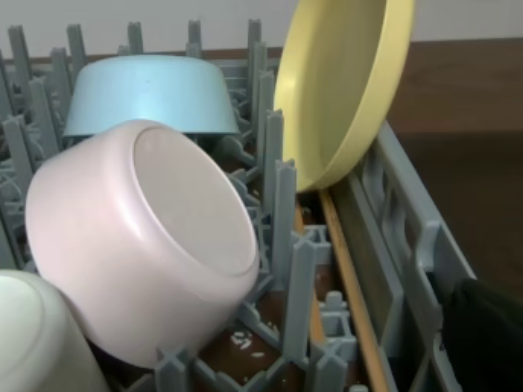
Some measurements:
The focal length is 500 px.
Prompt: How far off is the pink bowl at (x=142, y=239) from the hand's fingertips?
(A) 47 mm
(B) 96 mm
(C) 197 mm
(D) 403 mm
Response: (B)

